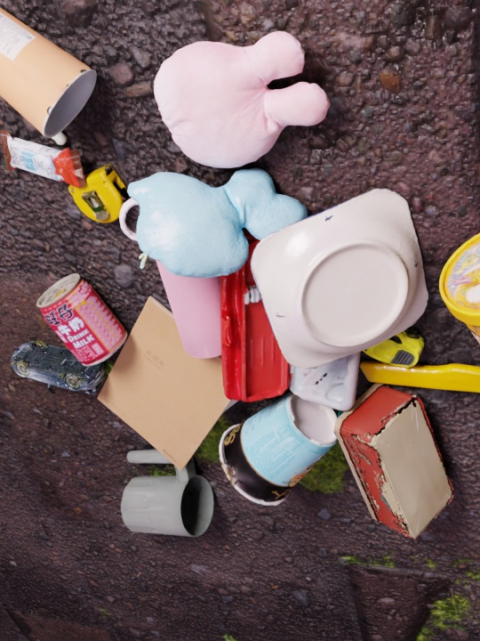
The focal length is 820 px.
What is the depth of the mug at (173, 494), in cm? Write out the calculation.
Opposite edges: (121, 497), (214, 497)
Actual size across the line of sight ≈ 12.9 cm
Apparent size = 214 − 121 = 93 px
Distance = focal length × actual size ÷ apparent size = 820 × 12.9 ÷ 93 = 113.7 cm
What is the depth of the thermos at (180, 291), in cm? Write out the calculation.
Opposite edges: (131, 197), (215, 357)
Actual size across the line of sight ≈ 19.0 cm
Apparent size = √((215 − 131)² + (357 − 197)²) = 181 px
Distance = focal length × actual size ÷ apparent size = 820 × 19.0 ÷ 181 = 86.1 cm
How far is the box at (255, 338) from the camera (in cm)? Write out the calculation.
Opposite edges: (247, 260), (247, 402)
Actual size across the line of sight ≈ 14.9 cm
Apparent size = 402 − 260 = 142 px
Distance = focal length × actual size ÷ apparent size = 820 × 14.9 ÷ 142 = 86.0 cm
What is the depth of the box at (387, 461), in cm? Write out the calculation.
Opposite edges: (366, 391), (425, 528)
Actual size across the line of sight ≈ 16.8 cm
Apparent size = √((425 − 366)² + (528 − 391)²) = 149 px
Distance = focal length × actual size ÷ apparent size = 820 × 16.8 ÷ 149 = 92.5 cm
